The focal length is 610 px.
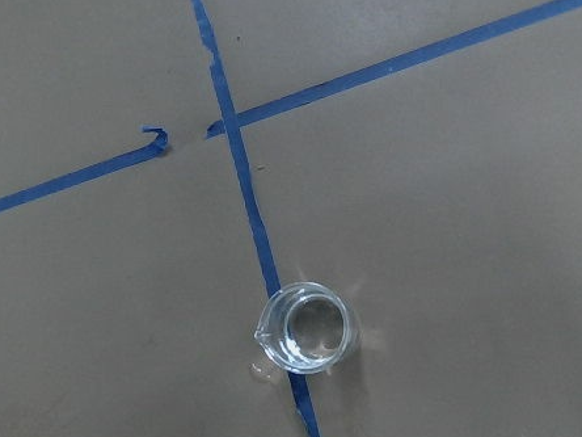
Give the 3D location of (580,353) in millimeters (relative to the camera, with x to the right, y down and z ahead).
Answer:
(170, 79, 349)

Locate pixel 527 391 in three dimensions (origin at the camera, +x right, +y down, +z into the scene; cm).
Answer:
(14.0, 10.2, 35.2)

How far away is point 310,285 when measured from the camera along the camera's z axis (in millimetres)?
386

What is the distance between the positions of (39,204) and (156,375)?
0.154 m

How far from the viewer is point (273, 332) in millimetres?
360

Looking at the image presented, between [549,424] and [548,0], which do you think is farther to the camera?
[548,0]

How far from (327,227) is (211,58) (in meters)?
0.148

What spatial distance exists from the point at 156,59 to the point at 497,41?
235 millimetres

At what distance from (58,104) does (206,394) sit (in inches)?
9.41

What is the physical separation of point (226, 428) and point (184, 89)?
0.234m

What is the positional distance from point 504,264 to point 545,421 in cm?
9.5

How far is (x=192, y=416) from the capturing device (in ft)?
1.292

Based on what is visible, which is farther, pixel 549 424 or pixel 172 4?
pixel 172 4

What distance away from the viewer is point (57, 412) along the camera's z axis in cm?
41.5

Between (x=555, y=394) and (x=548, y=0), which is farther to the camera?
(x=548, y=0)

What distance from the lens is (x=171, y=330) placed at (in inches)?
16.03

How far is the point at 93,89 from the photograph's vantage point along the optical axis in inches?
17.76

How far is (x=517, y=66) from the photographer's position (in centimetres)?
38.6

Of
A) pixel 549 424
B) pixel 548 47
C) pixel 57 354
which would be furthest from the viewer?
pixel 57 354

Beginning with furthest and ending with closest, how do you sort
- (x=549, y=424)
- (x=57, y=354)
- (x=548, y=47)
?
(x=57, y=354) → (x=548, y=47) → (x=549, y=424)

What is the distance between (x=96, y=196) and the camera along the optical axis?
43.6cm

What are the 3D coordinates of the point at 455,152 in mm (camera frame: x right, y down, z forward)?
(104, -42, 385)

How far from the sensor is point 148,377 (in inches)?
15.94
